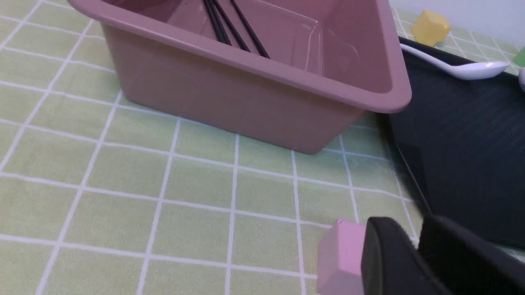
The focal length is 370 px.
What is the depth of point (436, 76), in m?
0.486
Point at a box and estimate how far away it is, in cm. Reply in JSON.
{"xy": [246, 98], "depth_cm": 26.5}
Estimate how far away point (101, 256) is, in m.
0.216
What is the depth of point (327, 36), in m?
0.441
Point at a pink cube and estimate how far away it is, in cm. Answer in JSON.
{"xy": [338, 258], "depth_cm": 22.4}
